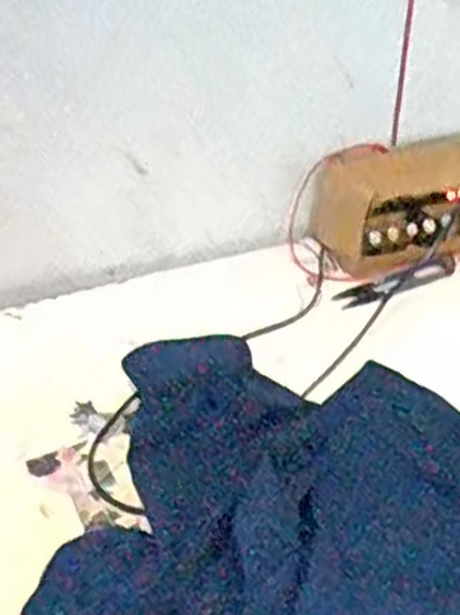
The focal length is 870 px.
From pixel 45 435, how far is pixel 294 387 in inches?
6.65

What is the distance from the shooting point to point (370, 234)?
0.705 meters

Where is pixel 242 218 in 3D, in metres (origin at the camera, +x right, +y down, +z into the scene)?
(0.011, -0.077, 0.758)

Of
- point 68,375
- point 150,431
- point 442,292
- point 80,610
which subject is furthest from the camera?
point 442,292

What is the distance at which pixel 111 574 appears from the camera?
17.38 inches

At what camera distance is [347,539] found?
454 millimetres

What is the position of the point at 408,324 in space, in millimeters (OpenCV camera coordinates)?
(135, 13, 656)

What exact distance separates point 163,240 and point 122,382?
168 mm

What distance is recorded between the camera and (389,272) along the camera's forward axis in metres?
0.709

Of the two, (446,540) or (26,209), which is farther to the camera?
(26,209)

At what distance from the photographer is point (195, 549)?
449mm

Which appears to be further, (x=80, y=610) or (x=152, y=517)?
(x=152, y=517)

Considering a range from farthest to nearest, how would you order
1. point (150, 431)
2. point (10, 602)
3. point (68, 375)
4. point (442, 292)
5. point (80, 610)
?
1. point (442, 292)
2. point (68, 375)
3. point (150, 431)
4. point (10, 602)
5. point (80, 610)

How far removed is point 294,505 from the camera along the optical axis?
476mm

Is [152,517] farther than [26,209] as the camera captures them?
No

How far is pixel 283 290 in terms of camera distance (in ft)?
2.288

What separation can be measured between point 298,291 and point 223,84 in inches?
6.71

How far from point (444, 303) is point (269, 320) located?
5.52 inches

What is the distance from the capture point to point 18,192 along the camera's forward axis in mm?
639

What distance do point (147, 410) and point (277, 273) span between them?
8.23 inches

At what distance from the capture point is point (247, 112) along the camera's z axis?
2.307 ft

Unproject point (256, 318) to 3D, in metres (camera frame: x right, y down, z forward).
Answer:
(0.021, 0.008, 0.669)

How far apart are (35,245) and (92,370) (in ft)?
0.407
